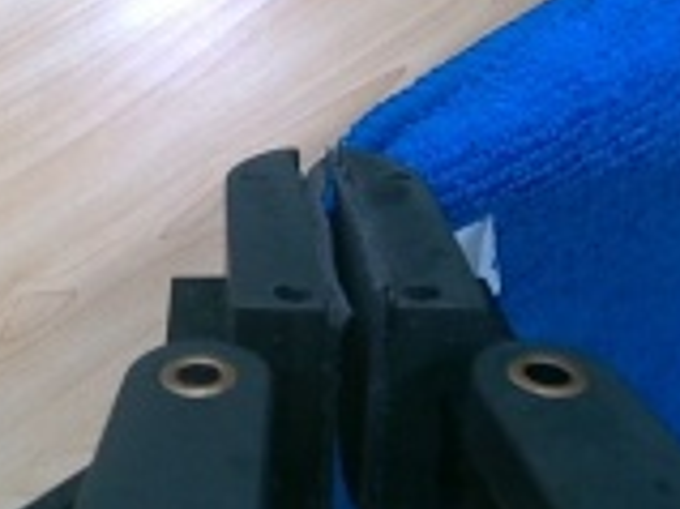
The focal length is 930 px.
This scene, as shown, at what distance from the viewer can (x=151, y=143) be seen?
1.209ft

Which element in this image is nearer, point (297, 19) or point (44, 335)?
point (44, 335)

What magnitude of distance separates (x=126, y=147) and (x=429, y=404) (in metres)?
0.305

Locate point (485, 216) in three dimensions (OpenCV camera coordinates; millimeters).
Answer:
(19, -6, 131)

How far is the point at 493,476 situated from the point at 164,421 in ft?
0.079

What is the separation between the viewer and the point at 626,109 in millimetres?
141

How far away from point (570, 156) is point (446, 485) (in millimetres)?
67

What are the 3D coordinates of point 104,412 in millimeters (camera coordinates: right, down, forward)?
(-77, 51, 298)

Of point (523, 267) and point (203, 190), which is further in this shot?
point (203, 190)

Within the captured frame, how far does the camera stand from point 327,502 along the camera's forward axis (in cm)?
8.6

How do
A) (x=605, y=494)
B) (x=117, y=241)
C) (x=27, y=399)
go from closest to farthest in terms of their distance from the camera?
1. (x=605, y=494)
2. (x=27, y=399)
3. (x=117, y=241)

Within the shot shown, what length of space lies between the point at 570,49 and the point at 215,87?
0.262 m

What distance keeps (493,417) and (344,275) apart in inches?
1.16

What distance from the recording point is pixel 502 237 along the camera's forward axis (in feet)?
0.446

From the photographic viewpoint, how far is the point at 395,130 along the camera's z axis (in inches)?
5.21

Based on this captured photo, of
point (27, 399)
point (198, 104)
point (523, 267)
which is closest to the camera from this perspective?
point (523, 267)

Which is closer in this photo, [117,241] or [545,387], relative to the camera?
[545,387]

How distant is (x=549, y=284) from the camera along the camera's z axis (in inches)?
6.21

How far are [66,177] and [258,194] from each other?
272mm

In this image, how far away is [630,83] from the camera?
143mm

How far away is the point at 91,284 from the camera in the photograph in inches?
12.87

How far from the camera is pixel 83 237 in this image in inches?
13.33

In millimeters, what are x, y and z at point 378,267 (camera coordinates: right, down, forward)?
(3, 1, 85)
